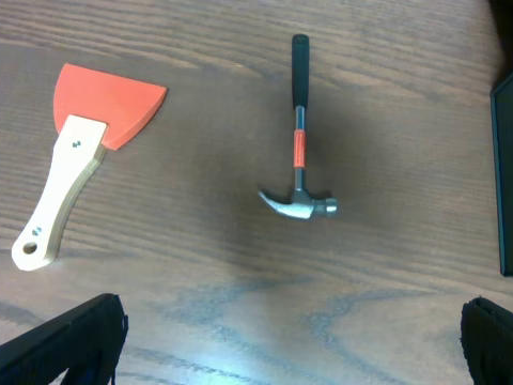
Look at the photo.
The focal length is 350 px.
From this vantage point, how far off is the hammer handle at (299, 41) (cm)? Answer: 33.9 centimeters.
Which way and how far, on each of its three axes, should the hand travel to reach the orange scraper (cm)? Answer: Left by 16.6 centimeters, up by 0.8 centimeters, forward by 23.7 centimeters.
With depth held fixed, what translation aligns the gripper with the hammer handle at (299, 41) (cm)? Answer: Right by 0.5 centimeters, up by 5.6 centimeters.
